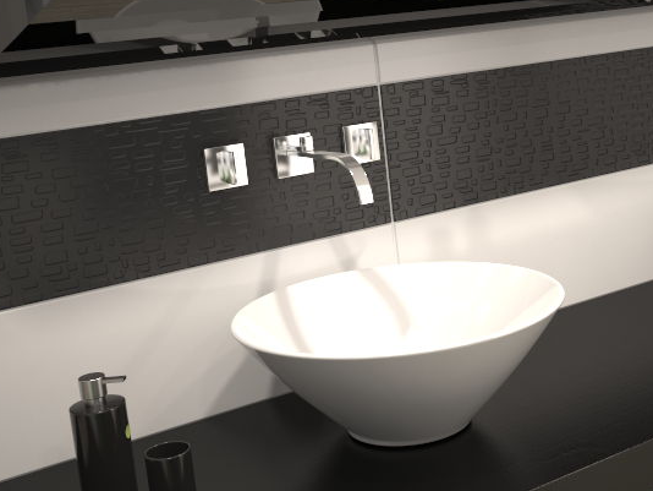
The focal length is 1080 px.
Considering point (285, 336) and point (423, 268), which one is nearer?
point (285, 336)

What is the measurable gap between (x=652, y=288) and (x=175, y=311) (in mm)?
1162

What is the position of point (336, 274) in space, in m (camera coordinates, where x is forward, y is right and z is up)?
(2.08, 0.02, -0.06)

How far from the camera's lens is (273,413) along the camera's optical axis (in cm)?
201

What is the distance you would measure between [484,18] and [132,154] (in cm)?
72

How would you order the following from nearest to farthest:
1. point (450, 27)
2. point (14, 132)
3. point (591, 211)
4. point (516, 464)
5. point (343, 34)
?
1. point (516, 464)
2. point (14, 132)
3. point (343, 34)
4. point (450, 27)
5. point (591, 211)

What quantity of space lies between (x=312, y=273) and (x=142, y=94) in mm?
478

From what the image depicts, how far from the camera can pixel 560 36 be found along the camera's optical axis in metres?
2.34

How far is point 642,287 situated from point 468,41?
29.8 inches

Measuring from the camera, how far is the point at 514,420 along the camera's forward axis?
6.00 feet

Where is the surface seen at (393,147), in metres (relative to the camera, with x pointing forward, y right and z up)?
(2.16, 0.13, 0.20)

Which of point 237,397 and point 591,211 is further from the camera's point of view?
point 591,211

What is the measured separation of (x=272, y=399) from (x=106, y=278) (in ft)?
1.32

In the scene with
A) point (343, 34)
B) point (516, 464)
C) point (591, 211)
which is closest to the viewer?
point (516, 464)

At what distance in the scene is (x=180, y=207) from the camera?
1.95 meters

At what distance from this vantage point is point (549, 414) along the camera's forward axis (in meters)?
1.83

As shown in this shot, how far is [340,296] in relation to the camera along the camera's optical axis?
2057 mm

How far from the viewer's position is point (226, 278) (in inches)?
79.3

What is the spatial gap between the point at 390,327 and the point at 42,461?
645 mm

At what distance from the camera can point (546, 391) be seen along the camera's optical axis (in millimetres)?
1942

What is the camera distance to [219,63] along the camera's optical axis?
6.41 feet

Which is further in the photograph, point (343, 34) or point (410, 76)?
point (410, 76)

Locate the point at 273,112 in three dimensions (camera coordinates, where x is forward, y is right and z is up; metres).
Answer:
(2.02, -0.10, 0.25)
